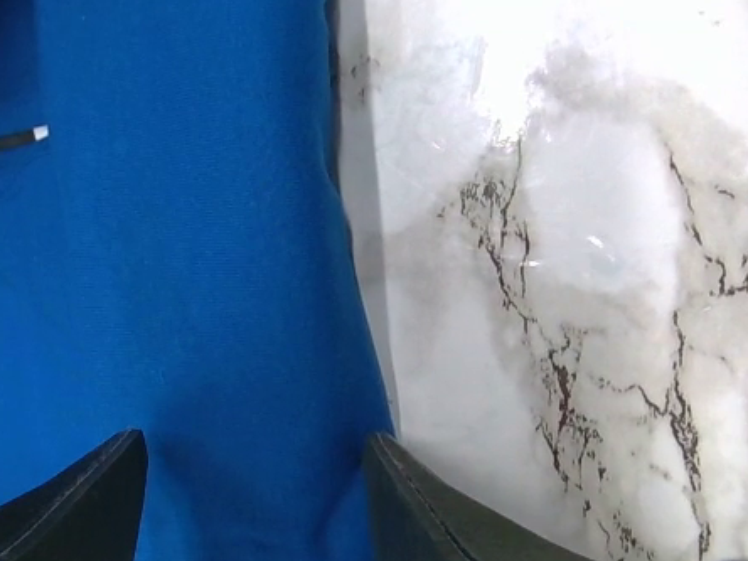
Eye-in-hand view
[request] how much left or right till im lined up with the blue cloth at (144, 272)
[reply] left by 2.4 centimetres
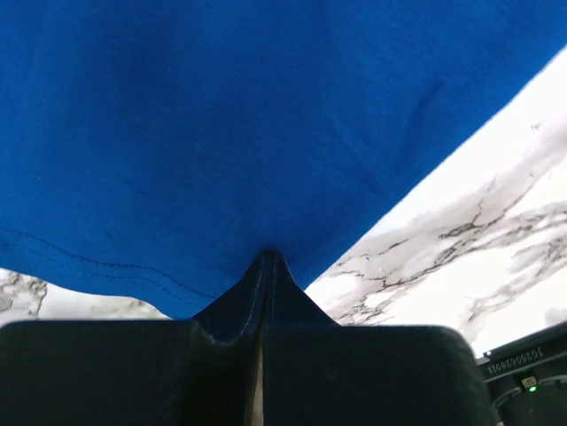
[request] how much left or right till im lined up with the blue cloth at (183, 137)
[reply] left by 2.7 centimetres
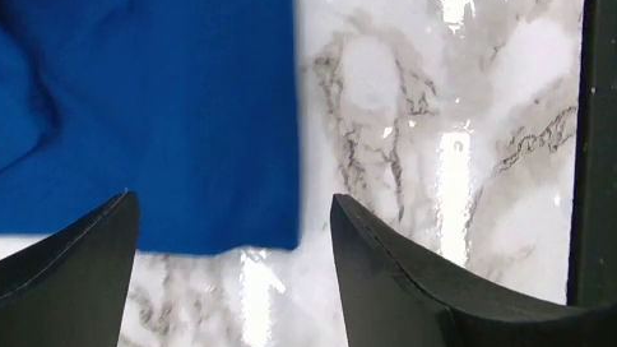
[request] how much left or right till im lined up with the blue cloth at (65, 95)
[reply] left by 8.8 centimetres
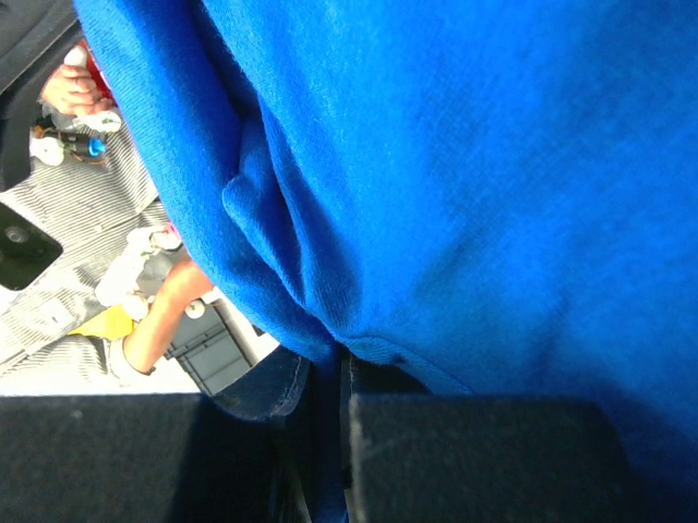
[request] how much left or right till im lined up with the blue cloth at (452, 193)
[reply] right by 2.4 centimetres
